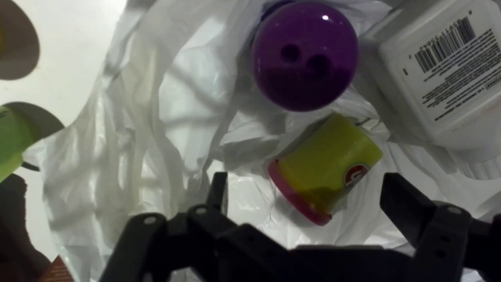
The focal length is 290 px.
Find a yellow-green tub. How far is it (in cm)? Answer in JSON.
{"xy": [327, 164], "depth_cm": 16.0}
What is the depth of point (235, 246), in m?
0.09
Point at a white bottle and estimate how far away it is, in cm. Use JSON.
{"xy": [450, 78], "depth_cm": 14.3}
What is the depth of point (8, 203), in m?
0.22
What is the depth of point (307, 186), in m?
0.16
